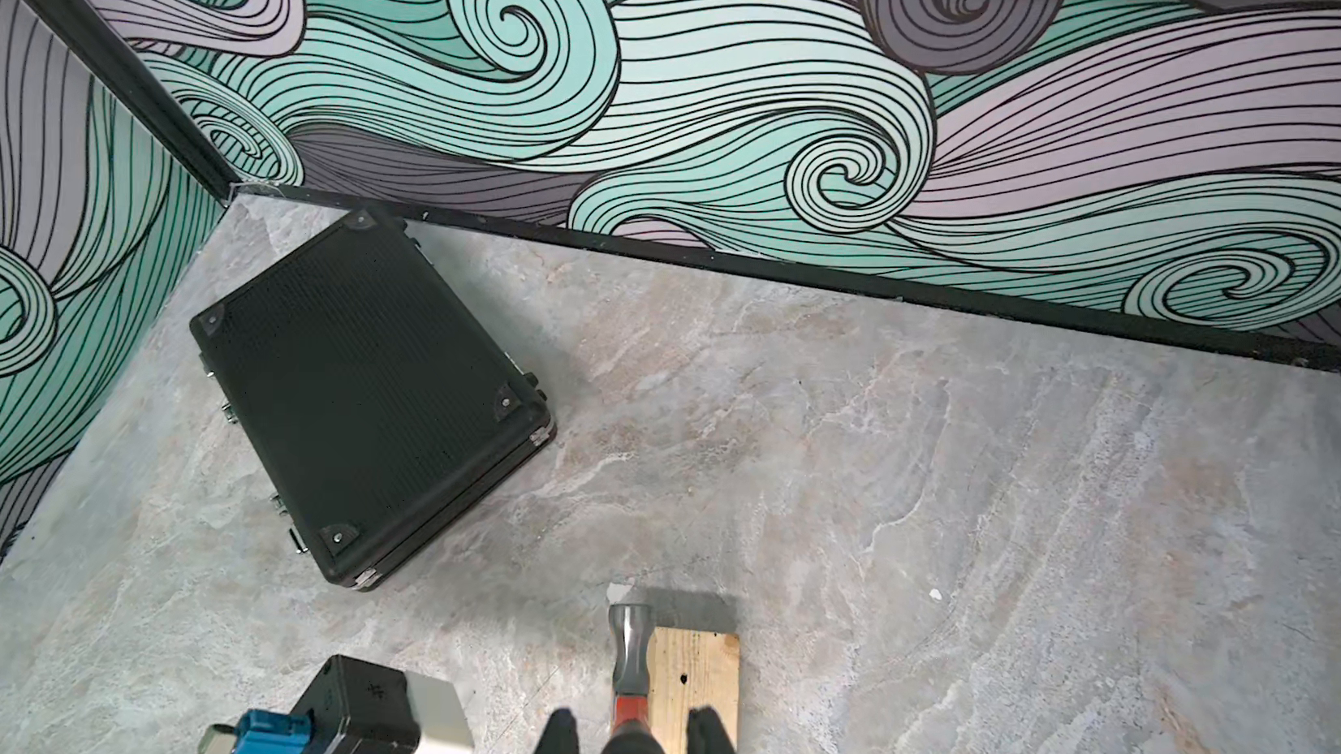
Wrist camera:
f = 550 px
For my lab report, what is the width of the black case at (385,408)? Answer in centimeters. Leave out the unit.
20.5
